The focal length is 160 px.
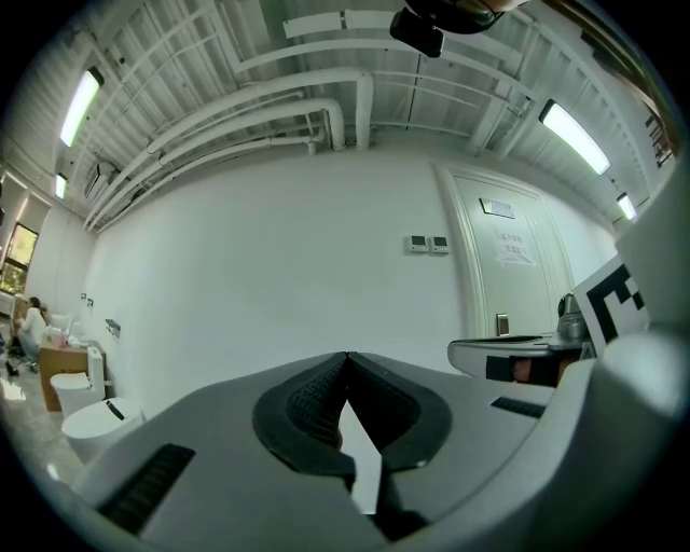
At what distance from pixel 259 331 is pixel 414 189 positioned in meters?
1.16

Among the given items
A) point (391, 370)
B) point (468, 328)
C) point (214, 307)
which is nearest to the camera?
point (391, 370)

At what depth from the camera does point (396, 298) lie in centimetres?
70.2

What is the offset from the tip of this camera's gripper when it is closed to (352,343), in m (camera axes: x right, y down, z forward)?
(0.024, 0.234, 0.546)

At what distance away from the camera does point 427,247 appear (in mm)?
756

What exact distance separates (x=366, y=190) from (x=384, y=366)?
0.99 m

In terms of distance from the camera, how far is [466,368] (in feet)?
0.43

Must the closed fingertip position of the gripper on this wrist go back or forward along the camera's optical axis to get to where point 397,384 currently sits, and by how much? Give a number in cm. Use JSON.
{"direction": "back", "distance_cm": 4.5}

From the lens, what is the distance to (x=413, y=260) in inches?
29.40

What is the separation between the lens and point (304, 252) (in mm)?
795

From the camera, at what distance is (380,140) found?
105.0 cm

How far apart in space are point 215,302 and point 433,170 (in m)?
1.59

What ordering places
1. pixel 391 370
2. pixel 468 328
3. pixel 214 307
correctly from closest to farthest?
pixel 391 370
pixel 468 328
pixel 214 307

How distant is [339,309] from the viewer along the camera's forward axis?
70.1 cm

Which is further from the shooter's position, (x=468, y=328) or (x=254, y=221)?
(x=254, y=221)

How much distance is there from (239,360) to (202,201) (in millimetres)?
1275

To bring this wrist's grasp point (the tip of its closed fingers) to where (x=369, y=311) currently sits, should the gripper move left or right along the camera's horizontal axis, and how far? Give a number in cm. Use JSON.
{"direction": "right", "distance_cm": 10.0}

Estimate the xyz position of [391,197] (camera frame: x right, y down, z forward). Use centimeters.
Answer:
(27.3, -44.6, 86.5)

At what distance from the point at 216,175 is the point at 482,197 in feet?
7.04

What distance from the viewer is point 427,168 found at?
3.059ft

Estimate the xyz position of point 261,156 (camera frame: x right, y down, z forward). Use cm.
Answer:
(-69.3, -99.4, 110.1)

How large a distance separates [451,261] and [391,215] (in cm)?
39.2

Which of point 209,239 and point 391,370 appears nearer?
point 391,370

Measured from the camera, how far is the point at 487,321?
0.65 m

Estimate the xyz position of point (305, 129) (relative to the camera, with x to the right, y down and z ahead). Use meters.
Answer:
(-0.290, -1.096, 0.968)

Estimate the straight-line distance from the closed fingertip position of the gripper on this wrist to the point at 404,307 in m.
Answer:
0.64

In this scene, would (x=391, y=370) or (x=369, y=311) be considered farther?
(x=369, y=311)
